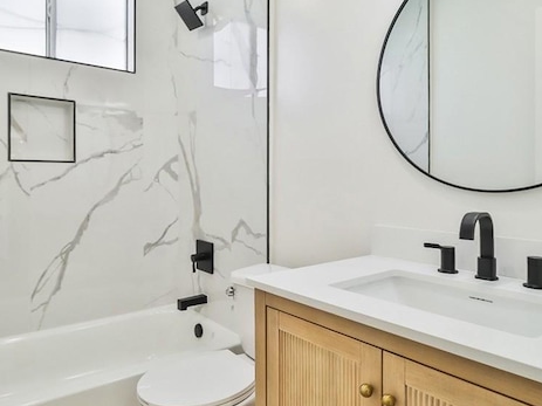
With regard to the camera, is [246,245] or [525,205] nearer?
[525,205]

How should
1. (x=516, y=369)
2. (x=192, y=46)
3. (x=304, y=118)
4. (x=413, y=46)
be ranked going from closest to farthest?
(x=516, y=369) → (x=413, y=46) → (x=304, y=118) → (x=192, y=46)

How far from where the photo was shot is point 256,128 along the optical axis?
1984mm

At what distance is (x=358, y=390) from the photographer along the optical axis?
34.3 inches

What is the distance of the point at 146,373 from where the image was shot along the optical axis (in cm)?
163

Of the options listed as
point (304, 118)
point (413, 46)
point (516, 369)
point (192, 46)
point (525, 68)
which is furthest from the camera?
point (192, 46)

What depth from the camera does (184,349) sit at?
7.85 ft

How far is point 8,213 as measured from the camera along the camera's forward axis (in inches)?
80.6

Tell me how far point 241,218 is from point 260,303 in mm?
1003

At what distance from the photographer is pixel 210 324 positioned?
224cm

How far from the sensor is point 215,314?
2.27 m

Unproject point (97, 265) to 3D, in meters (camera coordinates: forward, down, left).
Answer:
(2.35, 0.37, 1.04)

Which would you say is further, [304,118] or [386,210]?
[304,118]

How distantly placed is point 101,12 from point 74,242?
1.43 metres

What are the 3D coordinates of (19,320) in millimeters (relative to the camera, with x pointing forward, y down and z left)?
(2101, 633, 1363)

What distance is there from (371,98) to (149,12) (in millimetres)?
1744

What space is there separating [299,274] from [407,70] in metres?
0.79

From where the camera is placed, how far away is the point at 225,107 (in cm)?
221

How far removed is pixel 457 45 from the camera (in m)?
1.28

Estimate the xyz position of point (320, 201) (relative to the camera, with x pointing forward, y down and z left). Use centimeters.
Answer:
(168, -1, -20)

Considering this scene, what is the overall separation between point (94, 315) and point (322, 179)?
162 centimetres

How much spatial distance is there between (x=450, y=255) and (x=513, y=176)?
280mm
